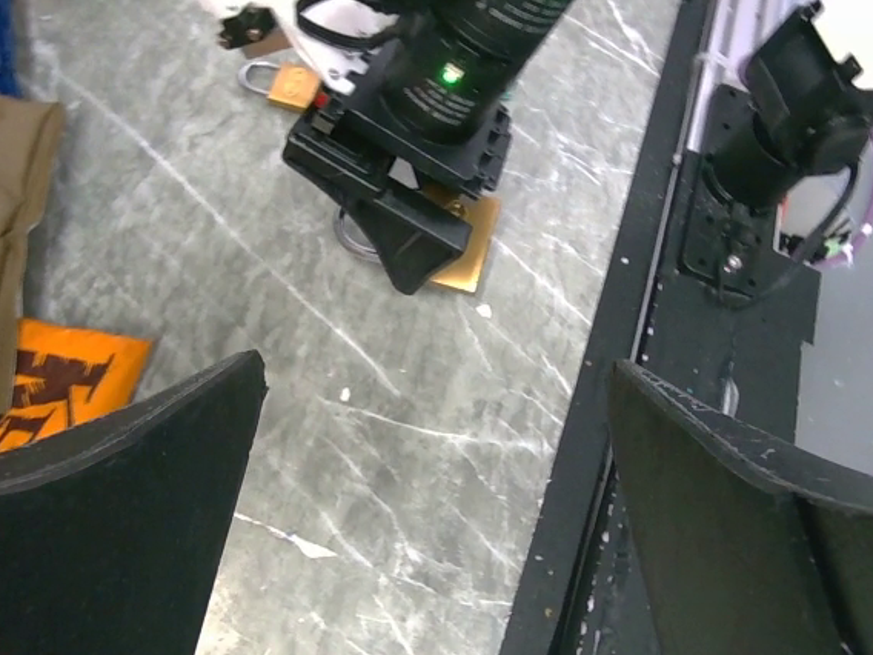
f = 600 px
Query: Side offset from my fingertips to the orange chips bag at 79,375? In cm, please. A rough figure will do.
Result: Left by 18 cm
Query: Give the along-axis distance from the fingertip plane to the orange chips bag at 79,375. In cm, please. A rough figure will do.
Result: Approx. 8 cm
